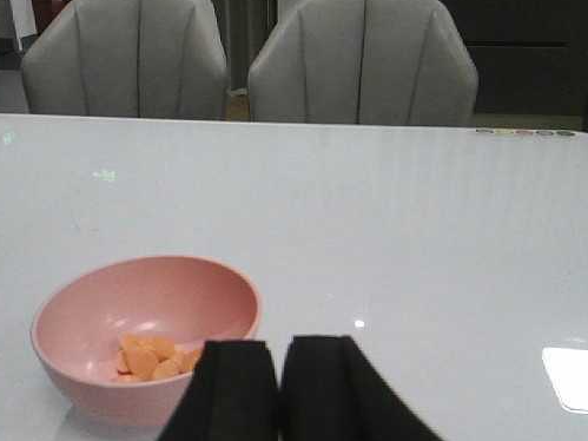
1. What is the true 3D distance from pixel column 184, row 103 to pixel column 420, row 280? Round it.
3 feet
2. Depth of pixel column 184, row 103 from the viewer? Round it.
4 feet
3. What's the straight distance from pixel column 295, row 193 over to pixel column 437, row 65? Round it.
2 feet
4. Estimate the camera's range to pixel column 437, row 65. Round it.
4 feet
